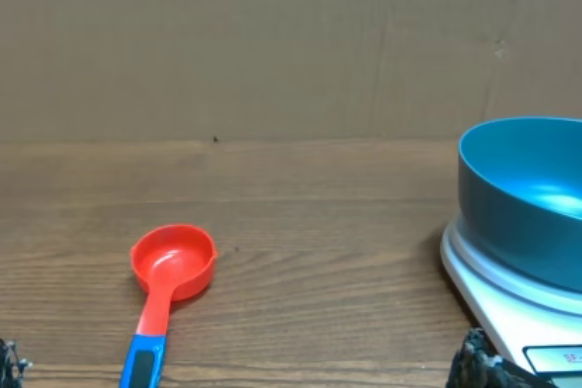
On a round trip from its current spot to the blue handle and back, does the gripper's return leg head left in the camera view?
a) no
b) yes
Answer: a
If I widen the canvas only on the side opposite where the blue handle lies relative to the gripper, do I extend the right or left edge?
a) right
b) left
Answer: a
